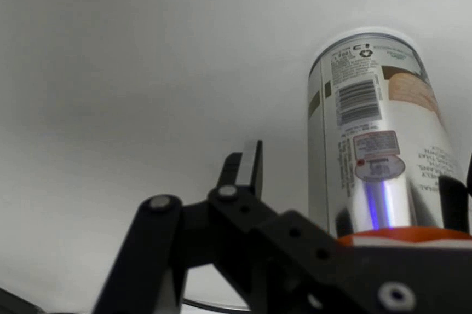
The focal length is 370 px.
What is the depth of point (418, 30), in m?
0.213
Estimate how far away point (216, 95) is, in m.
0.260
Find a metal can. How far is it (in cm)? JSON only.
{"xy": [379, 149], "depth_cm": 15.4}
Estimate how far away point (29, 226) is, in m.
0.423
